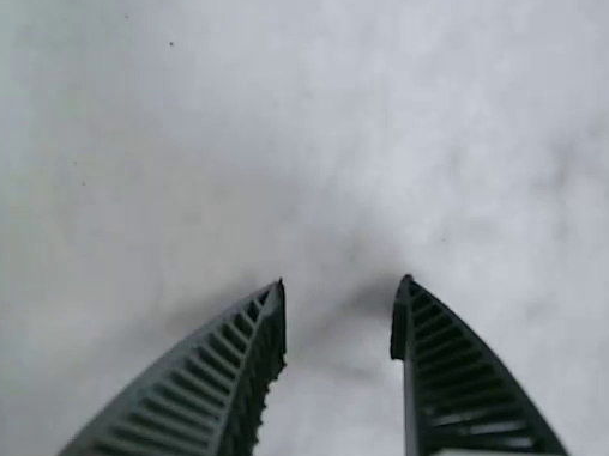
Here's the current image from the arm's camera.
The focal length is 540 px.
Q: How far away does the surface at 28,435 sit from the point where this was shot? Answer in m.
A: about 0.164 m
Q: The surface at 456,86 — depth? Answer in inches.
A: about 5.8 in
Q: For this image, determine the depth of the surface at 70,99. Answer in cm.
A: about 15.5 cm
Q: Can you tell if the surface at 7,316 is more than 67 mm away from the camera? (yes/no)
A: yes
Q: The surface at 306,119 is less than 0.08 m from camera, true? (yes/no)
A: no
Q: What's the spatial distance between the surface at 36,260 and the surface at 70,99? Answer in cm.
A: about 4.7 cm
